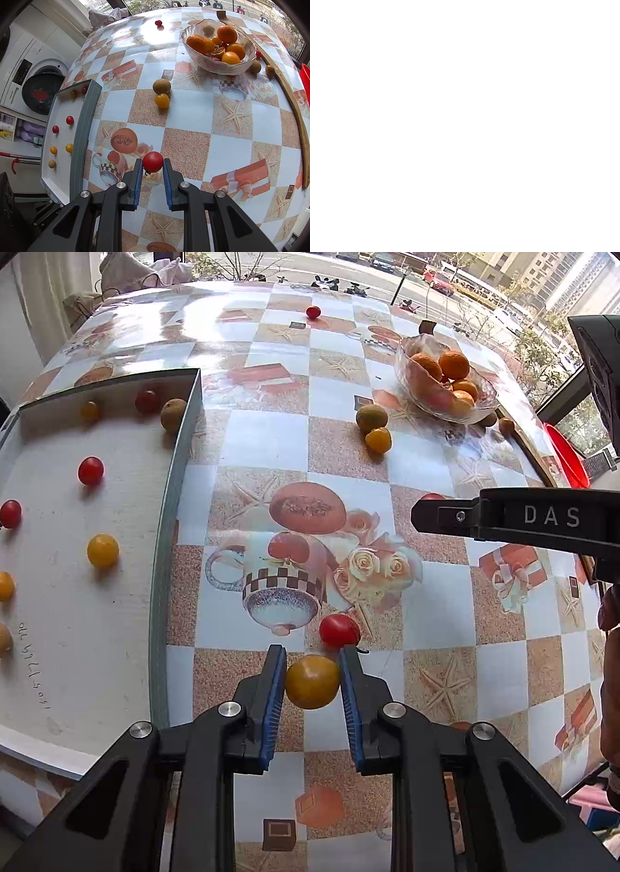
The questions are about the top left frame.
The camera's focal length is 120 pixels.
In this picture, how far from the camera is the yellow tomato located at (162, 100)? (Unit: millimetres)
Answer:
164mm.
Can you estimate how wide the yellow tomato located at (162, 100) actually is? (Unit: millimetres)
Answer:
20mm.
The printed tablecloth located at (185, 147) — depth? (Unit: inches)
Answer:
6.2in.
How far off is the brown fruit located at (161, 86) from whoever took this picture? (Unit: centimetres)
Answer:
16.5cm.
